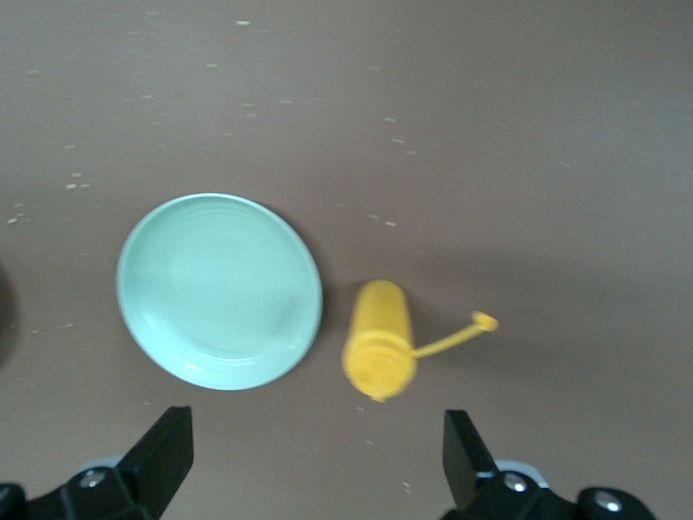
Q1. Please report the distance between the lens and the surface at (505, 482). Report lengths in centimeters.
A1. 10.3 cm

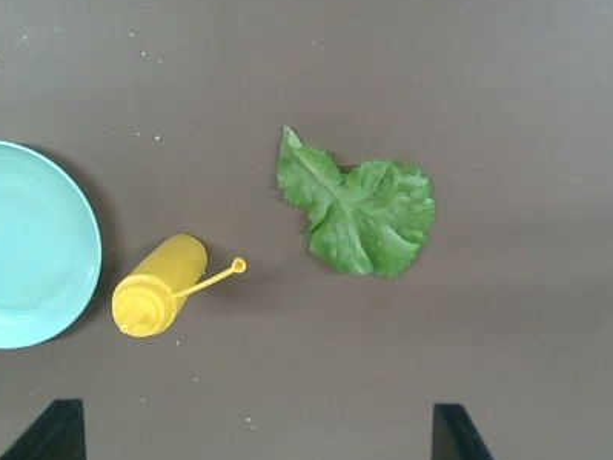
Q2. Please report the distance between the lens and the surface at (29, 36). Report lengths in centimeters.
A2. 52.9 cm

